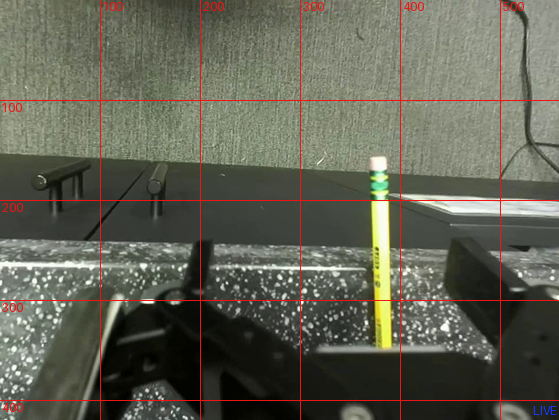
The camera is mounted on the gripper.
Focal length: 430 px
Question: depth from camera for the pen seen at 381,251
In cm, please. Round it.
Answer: 20cm.

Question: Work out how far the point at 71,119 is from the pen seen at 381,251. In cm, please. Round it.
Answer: 96cm.

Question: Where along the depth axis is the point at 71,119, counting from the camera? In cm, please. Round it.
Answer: 97cm.

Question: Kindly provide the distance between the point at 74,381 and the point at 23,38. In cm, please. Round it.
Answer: 107cm.

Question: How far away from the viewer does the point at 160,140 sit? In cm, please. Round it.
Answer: 102cm.

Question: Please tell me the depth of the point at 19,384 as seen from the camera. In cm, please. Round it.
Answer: 18cm.

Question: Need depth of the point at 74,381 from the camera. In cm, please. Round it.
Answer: 8cm.

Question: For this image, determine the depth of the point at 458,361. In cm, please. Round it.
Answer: 10cm.

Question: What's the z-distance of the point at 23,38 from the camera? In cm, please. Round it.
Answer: 92cm.

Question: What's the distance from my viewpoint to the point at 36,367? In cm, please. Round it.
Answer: 18cm.

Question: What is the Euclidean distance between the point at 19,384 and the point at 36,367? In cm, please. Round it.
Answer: 1cm.

